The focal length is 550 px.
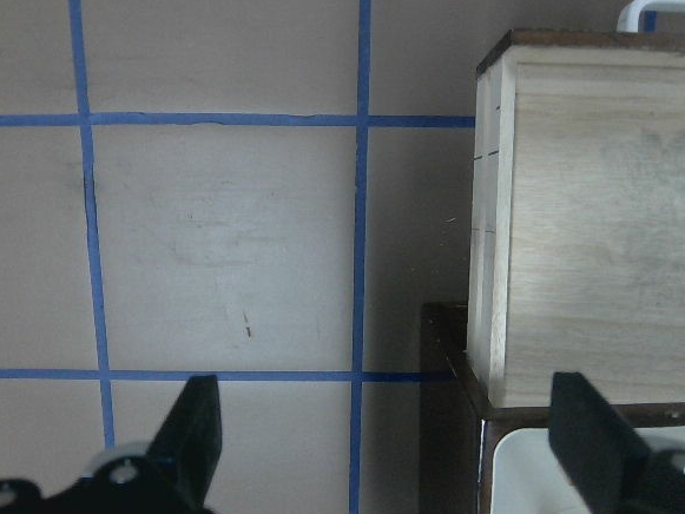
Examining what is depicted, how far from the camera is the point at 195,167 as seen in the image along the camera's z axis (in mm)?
483

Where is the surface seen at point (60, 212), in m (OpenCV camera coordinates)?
(-0.251, -0.039, 0.491)

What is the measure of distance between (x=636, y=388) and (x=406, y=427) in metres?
0.222

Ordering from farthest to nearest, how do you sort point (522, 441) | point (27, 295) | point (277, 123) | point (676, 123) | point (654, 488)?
point (27, 295), point (277, 123), point (676, 123), point (522, 441), point (654, 488)

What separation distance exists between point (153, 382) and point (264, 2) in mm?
357

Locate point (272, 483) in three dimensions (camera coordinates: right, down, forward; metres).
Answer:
(-0.069, 0.224, 0.550)

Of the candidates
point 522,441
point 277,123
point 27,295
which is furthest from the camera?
point 27,295

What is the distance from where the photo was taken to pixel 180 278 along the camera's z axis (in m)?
0.505

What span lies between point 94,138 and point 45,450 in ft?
1.014

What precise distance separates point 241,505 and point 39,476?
0.201 m

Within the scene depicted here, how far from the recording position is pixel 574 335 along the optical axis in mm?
381

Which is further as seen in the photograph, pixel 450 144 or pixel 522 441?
pixel 450 144

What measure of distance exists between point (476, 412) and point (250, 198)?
0.901 ft

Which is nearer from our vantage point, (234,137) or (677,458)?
(677,458)

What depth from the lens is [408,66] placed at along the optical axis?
1.523ft

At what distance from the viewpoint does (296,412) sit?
1.750 ft

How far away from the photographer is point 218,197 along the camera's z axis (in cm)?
48.9

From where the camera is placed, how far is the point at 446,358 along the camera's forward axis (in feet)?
1.284

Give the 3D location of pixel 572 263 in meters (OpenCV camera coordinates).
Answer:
(0.157, 0.004, 0.377)

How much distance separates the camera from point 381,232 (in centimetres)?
49.6

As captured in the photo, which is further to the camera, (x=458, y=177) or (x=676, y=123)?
(x=458, y=177)

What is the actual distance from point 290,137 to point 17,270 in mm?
278

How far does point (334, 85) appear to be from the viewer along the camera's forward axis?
1.534 ft
